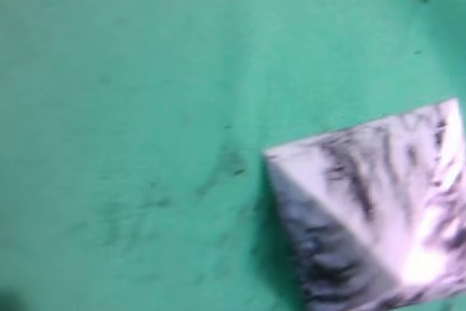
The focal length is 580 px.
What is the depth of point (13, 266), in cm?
18.7
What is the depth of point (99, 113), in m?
0.18
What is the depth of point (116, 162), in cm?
18.2
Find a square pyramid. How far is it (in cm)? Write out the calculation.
Position in the image: (377, 197)
Opposite edges: (359, 124), (406, 305)
Apparent span = √((406 - 359)² + (305 - 124)²) = 187 px
True span ≈ 5.8 cm
Distance from the camera = focal length × true span / apparent span = 580 × 5.8 / 187 = 18.0 cm
